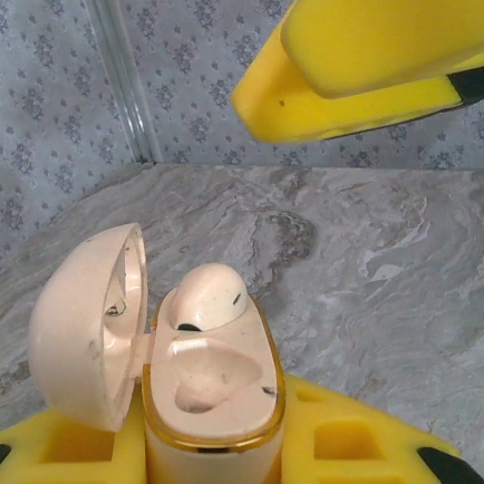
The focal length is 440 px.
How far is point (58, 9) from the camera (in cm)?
69.9
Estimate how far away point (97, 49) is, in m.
0.778
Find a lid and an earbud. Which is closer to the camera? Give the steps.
Lid: pixel (87, 321), depth: about 5.9 cm
Earbud: pixel (212, 293), depth: about 8.5 cm
Comparison: 5.9 < 8.5
Closer to the camera: lid
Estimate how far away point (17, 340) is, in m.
0.461
